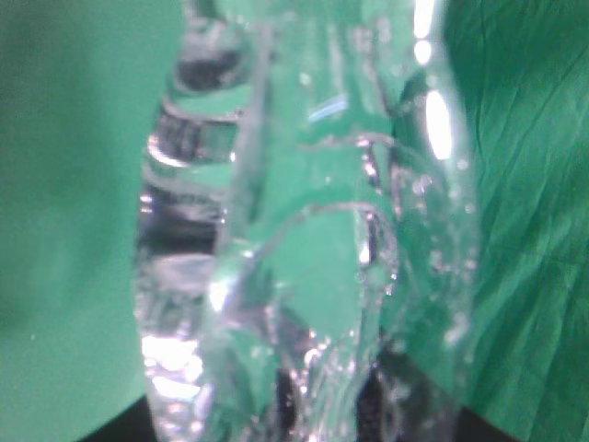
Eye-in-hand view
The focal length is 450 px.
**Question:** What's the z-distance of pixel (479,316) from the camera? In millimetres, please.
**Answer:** around 357 mm

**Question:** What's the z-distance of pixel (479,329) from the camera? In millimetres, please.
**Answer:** around 356 mm

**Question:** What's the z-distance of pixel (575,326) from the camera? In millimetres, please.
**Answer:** around 329 mm

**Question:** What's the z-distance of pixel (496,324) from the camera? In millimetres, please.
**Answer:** around 351 mm

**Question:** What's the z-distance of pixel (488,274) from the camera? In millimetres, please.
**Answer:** around 359 mm

